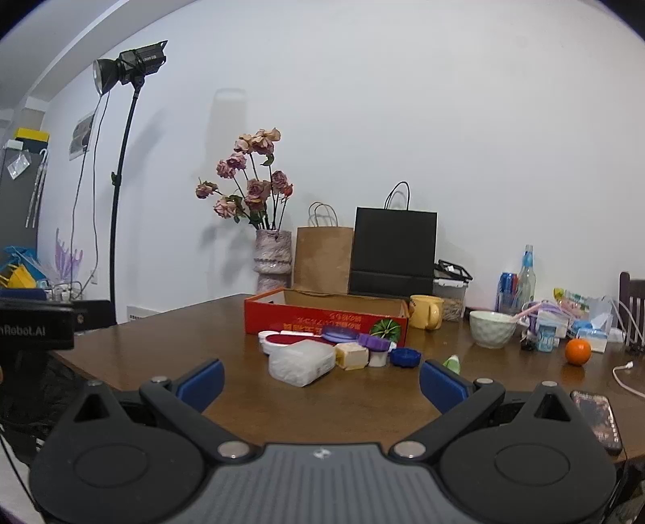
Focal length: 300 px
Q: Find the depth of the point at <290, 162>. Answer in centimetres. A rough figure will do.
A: 104
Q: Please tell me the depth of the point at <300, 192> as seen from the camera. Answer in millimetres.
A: 1044
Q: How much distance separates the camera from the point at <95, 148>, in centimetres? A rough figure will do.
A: 135
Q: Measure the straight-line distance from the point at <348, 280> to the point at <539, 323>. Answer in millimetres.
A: 572
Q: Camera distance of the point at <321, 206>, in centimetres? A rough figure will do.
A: 103
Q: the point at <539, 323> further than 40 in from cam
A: No
